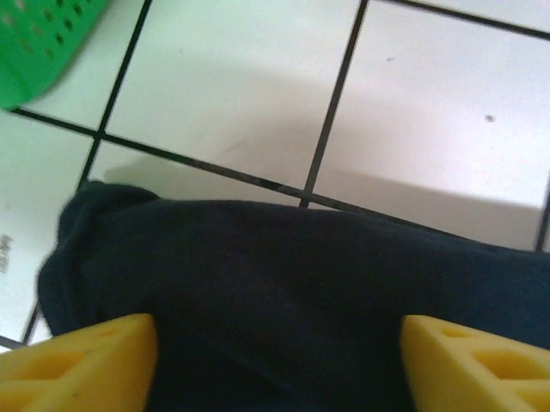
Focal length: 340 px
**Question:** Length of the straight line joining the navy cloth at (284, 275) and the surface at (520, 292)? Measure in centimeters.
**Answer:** Roughly 7.5 cm.

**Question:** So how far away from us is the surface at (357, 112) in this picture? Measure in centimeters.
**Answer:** I'd say 15.1 cm.

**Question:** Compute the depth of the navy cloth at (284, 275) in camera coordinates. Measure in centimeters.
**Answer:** 10.5 cm or so.

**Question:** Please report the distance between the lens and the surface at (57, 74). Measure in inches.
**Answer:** Depth: 6.0 in.

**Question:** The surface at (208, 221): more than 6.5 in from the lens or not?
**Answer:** no

